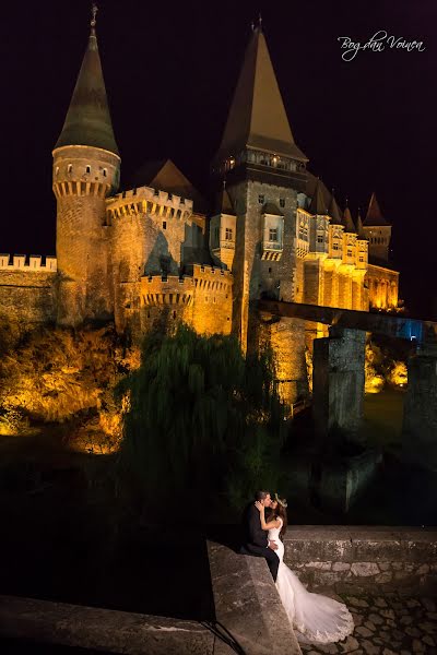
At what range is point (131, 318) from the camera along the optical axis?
2902 cm

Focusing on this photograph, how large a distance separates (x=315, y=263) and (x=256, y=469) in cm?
2939

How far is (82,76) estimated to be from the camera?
103 ft

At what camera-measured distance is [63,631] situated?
3967 millimetres

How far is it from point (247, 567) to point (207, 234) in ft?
102

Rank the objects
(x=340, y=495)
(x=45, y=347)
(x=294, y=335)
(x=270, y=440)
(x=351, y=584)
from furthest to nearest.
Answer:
(x=294, y=335) → (x=45, y=347) → (x=340, y=495) → (x=270, y=440) → (x=351, y=584)

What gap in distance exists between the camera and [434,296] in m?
67.5

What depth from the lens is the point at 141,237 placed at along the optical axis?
1142 inches

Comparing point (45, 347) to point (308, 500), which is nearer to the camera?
point (308, 500)

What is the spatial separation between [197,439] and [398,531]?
25.1ft

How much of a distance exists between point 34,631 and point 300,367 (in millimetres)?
31761

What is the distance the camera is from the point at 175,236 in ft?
100

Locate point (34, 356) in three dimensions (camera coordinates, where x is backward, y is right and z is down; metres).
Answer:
(-27.72, -10.76, 1.69)

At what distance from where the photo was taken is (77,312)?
2969 centimetres

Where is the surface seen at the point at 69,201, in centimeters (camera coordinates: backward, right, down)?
(-2994, -941, -797)

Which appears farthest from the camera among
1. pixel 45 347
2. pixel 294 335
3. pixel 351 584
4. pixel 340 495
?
pixel 294 335

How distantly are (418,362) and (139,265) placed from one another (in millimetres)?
16896

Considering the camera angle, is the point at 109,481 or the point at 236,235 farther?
the point at 236,235

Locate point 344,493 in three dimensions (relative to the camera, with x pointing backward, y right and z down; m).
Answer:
(-17.08, 4.54, 6.00)

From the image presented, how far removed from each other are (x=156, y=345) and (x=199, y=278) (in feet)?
46.6

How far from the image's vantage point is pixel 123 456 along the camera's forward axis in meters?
14.3

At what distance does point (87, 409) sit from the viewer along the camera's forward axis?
27.6 meters

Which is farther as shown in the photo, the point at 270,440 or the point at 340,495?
the point at 340,495
